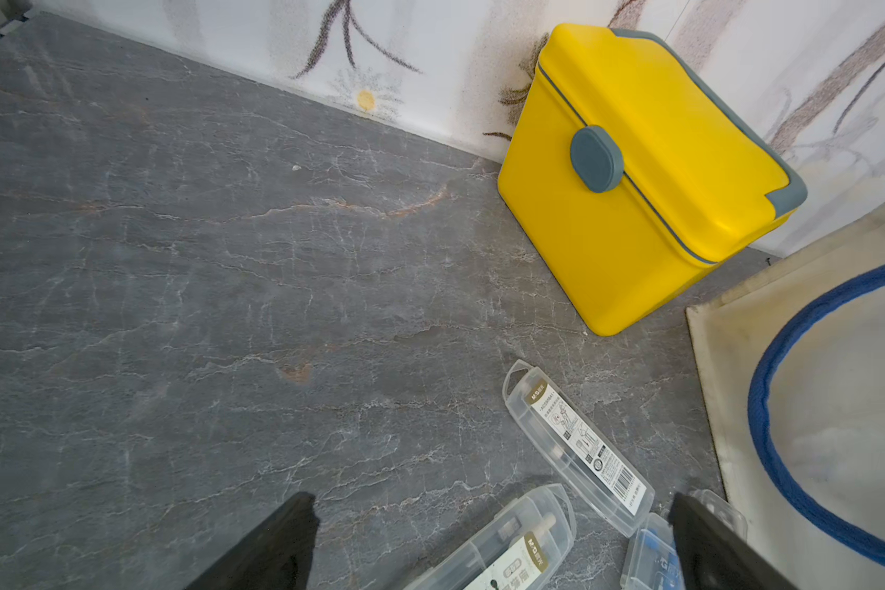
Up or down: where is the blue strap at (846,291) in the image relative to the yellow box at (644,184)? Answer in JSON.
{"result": "down"}
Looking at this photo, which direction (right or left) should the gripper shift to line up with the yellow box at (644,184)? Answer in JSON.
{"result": "right"}
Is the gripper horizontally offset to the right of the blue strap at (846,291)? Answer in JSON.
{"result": false}
